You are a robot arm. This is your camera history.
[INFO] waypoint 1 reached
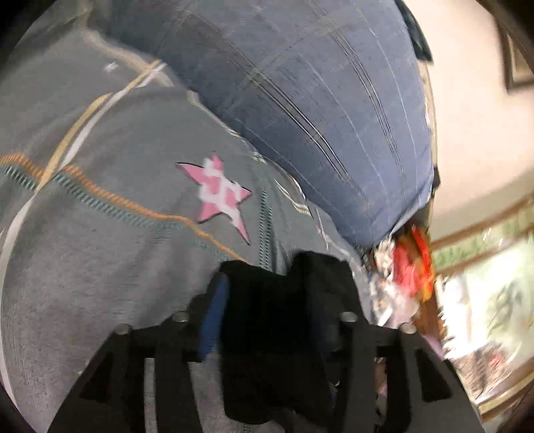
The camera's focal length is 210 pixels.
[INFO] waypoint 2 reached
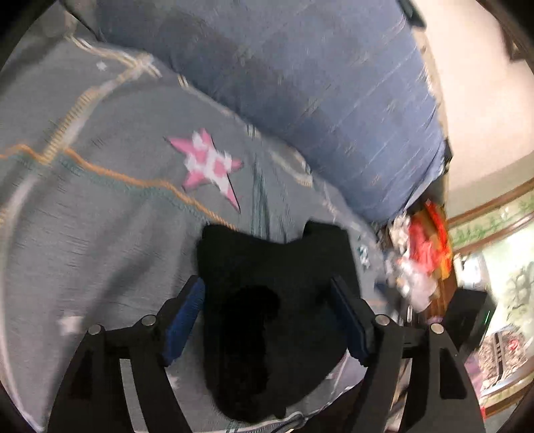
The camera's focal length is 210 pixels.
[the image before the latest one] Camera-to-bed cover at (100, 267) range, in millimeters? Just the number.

88

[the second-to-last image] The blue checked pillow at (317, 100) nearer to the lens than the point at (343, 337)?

no

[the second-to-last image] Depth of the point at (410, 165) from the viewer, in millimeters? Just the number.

500

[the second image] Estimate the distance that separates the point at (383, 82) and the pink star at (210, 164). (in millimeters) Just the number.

401

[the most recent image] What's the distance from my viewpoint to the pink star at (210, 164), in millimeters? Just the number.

208

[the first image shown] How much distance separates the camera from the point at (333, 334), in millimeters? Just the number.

71

